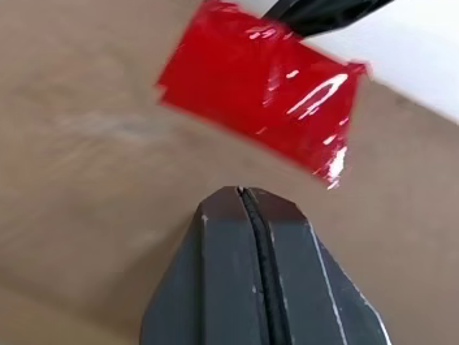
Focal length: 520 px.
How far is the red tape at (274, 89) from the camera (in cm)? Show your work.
True span ≈ 4.9 cm
Edge pixels: (180, 41), (348, 127)
Apparent span = √((348 - 180)² + (127 - 41)²) = 189 px
Depth = focal length · true span / apparent span = 520 · 4.9 / 189 = 13.5 cm
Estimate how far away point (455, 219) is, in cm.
12.9
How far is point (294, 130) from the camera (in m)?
0.127
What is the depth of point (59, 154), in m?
0.103
